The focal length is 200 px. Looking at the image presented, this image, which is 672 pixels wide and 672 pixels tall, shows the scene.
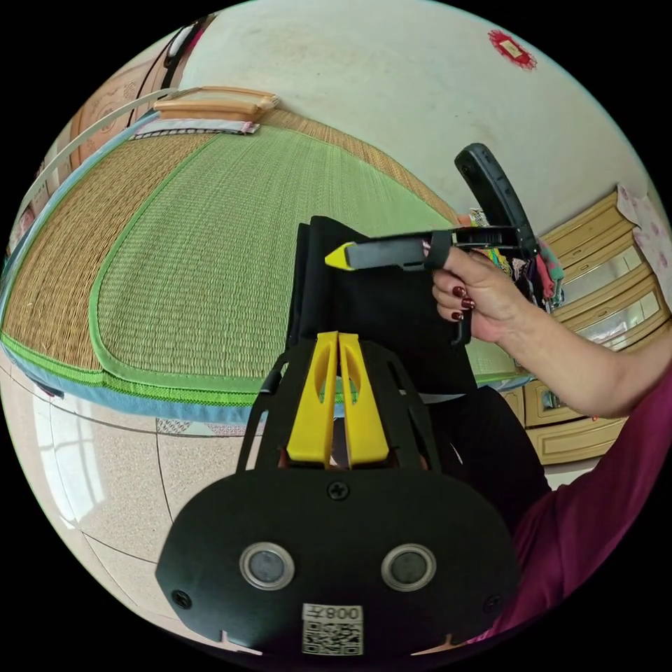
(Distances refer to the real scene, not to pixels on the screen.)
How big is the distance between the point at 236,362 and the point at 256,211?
348mm

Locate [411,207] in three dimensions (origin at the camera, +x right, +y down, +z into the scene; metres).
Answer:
(0.363, -0.671, 0.801)

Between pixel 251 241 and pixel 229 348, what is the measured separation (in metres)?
0.228

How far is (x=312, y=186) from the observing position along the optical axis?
49.4cm

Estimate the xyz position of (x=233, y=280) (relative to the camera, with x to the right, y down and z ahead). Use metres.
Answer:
(-0.181, -0.109, 0.304)

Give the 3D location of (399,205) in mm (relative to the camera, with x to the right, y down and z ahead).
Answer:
(277, -620, 737)

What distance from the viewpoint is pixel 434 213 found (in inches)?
38.34

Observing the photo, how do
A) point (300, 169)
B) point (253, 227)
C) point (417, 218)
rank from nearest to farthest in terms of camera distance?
point (253, 227), point (300, 169), point (417, 218)

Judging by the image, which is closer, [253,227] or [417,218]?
[253,227]

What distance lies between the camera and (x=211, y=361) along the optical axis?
24.9 cm

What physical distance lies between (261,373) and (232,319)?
9.8 cm

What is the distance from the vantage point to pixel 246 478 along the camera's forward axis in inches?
1.91

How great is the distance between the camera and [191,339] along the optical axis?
0.798 ft

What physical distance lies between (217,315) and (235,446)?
936 mm

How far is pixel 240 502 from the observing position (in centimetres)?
4.2

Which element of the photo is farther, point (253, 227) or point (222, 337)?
point (253, 227)

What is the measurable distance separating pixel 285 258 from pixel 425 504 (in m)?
0.419

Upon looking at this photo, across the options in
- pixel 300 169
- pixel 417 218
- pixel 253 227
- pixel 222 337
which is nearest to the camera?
pixel 222 337

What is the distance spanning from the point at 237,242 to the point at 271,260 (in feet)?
0.261

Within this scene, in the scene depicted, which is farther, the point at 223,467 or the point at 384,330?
the point at 223,467

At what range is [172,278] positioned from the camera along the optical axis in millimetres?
248

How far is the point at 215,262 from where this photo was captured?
11.62 inches

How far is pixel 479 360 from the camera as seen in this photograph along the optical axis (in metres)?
0.657
